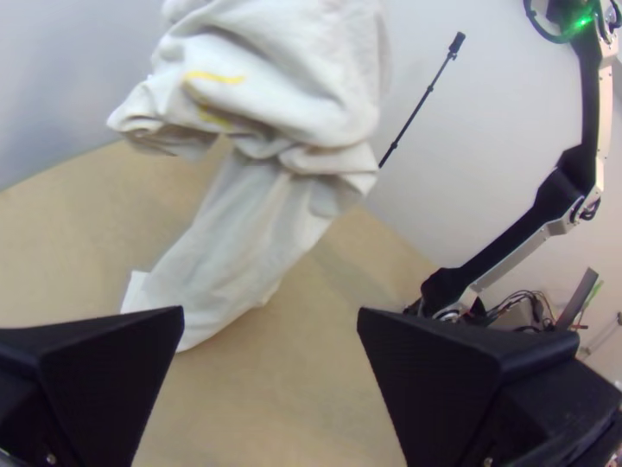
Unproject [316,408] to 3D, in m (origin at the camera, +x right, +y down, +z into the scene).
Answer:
(0.014, 0.222, 0.335)

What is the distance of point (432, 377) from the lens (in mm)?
65

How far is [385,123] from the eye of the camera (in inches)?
69.69

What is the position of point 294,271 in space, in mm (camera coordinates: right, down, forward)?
(-27, 61, 484)

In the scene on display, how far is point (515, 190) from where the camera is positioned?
1.187 metres

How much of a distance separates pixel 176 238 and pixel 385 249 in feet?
1.447

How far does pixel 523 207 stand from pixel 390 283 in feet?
3.649

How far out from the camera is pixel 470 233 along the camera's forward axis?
4.477ft

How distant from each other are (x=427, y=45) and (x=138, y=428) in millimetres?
1967

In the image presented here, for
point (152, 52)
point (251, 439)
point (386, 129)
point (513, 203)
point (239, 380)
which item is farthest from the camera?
point (386, 129)

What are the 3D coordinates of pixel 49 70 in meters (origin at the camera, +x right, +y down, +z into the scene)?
(-0.476, -0.320, 0.333)

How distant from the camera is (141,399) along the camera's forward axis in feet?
0.212

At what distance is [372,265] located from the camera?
59.4 cm

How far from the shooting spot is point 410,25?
1.414 meters

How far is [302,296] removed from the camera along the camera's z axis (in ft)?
1.495

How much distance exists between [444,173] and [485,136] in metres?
0.330

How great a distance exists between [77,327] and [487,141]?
161.3cm

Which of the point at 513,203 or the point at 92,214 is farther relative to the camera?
the point at 513,203

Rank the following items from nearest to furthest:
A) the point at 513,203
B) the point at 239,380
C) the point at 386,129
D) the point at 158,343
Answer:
1. the point at 158,343
2. the point at 239,380
3. the point at 513,203
4. the point at 386,129

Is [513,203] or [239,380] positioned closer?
[239,380]

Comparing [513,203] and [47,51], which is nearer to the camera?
[47,51]

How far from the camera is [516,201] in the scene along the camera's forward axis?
1207 millimetres

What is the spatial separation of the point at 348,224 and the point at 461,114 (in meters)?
1.226
